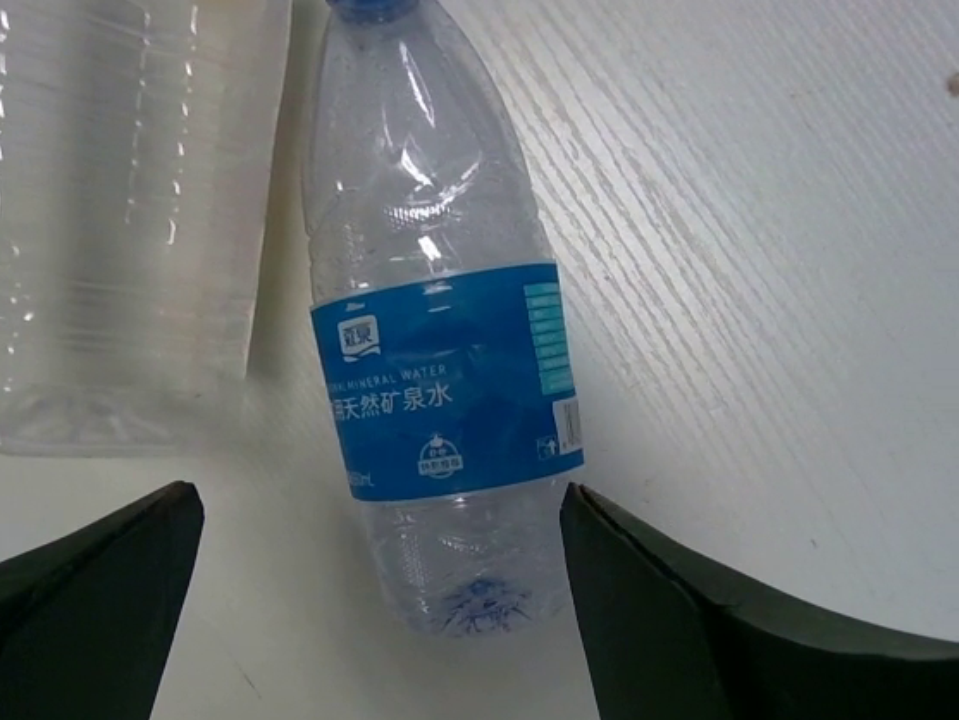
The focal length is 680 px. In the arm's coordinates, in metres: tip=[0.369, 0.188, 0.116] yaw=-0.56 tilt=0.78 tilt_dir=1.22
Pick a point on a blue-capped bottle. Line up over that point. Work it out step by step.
Blue-capped bottle: pixel (436, 291)
Where the gripper would land: (422, 457)
Gap right in the image ≈ 0.003 m
Gap up in the image ≈ 0.048 m
Image right, in the arm's axes = (cos(yaw), sin(yaw)) = (cos(-0.56), sin(-0.56)) = (0.847, -0.531)
Image up, in the arm's axes = (-sin(yaw), cos(yaw)) = (0.531, 0.847)
Move = gap right × image right + gap up × image up = 0.003 × (0.847, -0.531) + 0.048 × (0.531, 0.847) = (0.028, 0.039) m
Goal = tip + move = (0.369, 0.188) + (0.028, 0.039) = (0.397, 0.227) m
Length of the move = √(0.028² + 0.039²) = 0.048 m
Lined up before moving (within 0.02 m)? 0.048 ≥ 0.02, so no
